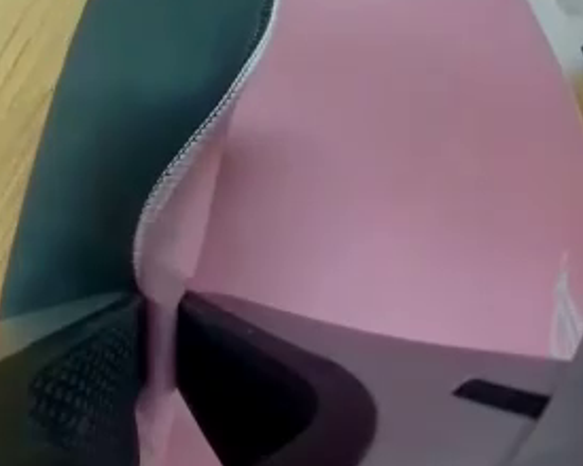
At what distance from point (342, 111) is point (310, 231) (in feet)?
0.213

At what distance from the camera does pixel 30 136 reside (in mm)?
114

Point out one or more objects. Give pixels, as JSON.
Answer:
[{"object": "mat", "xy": [410, 90]}]

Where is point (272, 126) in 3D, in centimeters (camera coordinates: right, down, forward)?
(-0.7, -5.1, 15.2)

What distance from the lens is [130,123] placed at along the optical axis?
11.8cm

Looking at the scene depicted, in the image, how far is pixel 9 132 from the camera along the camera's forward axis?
11.1cm

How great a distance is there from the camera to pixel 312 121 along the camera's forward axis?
161mm

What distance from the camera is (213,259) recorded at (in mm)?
139

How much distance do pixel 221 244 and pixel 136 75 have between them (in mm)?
87

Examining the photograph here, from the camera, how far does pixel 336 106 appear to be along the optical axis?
166 millimetres

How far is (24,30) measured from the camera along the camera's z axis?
0.117 metres

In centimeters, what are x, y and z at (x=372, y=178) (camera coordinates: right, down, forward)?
(4.1, -2.6, 17.1)

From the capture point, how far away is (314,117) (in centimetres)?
16.1
